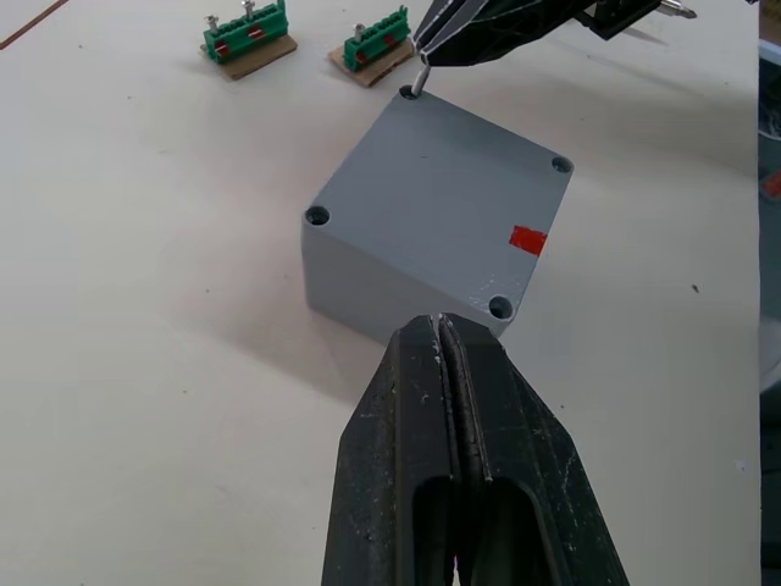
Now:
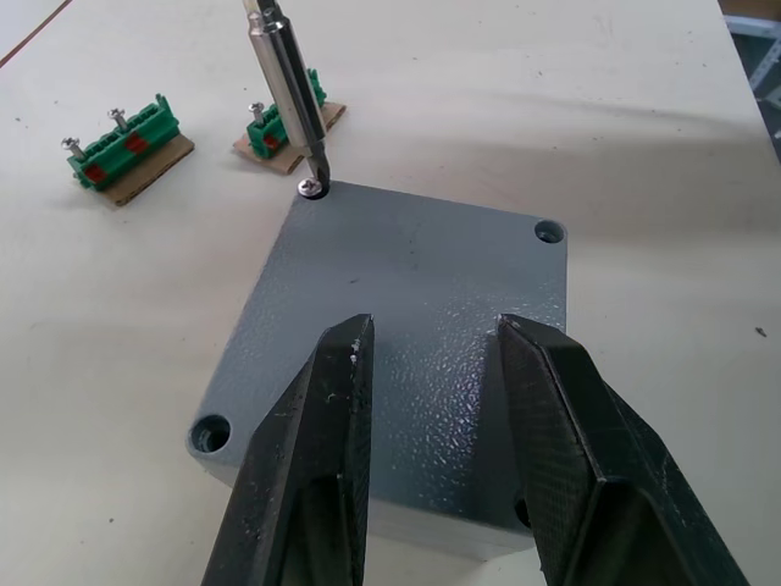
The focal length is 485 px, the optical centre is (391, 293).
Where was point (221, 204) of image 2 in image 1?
[312, 97]
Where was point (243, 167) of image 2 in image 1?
[333, 74]
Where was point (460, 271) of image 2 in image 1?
[491, 165]
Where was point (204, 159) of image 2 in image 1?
[302, 60]
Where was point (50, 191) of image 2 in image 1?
[179, 55]
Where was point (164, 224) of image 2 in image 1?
[266, 101]
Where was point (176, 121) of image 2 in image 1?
[287, 23]
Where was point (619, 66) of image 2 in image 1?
[656, 67]
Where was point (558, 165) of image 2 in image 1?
[581, 133]
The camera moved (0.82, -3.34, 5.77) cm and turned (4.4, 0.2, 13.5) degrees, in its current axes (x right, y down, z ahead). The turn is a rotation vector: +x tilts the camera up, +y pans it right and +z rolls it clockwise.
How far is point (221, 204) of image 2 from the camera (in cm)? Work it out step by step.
Same point in image 1: (312, 97)
Lens distortion: small
With the camera's turn undone = (312, 97) rotated by (-4.4, -0.2, -13.5) degrees = (274, 162)
Shift in x = 274 - 221 = 53 px
Pixels from centre = 274 - 391 = -117 px
Depth = (focal length × move right - pixels from centre × move ahead) / shift = (485 × 0.82 - (-117) × 5.77) / 53 = (397.7 - (-675.09)) / 53 = 1072.79 / 53 = 20.2 cm
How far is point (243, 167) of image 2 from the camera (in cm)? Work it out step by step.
Same point in image 1: (333, 74)
Lens distortion: small
With the camera's turn undone = (333, 74) rotated by (-4.4, -0.2, -13.5) degrees = (289, 136)
Shift in x = 289 - 243 = 46 px
Pixels from centre = 289 - 391 = -102 px
Depth = (focal length × move right - pixels from centre × move ahead) / shift = (485 × 0.82 - (-102) × 5.77) / 46 = (397.7 - (-588.54)) / 46 = 986.24 / 46 = 21.4 cm
